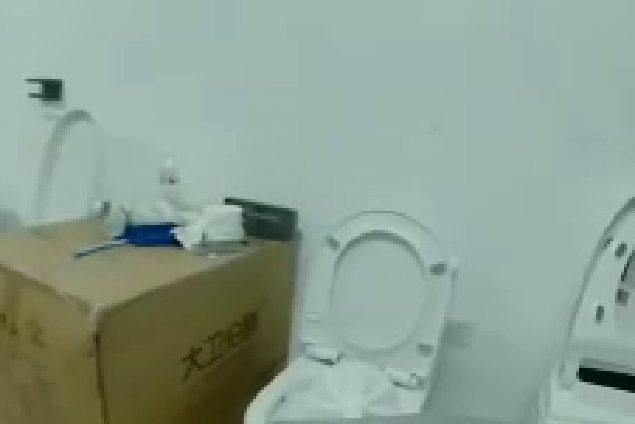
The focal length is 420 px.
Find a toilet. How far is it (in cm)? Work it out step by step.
Pixel: (380, 285)
Edge pixels: (304, 311), (435, 370)
Span in pixels = √((435 − 304)² + (370 − 311)²) = 144 px
Real span ≈ 36.9 cm
Depth = focal length × real span ÷ span in pixels = 420 × 36.9 ÷ 144 = 107.6 cm
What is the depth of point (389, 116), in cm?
124.1
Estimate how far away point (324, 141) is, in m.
1.308
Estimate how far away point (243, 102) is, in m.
1.354
